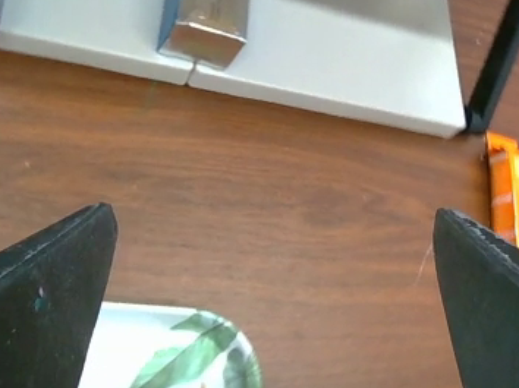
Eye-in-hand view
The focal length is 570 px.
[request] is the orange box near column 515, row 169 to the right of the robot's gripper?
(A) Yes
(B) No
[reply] A
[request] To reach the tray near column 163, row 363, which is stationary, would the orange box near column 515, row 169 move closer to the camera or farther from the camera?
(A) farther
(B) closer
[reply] B
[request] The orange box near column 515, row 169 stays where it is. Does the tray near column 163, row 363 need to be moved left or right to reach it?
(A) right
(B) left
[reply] A
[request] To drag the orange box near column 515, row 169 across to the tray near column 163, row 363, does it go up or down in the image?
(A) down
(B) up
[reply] A
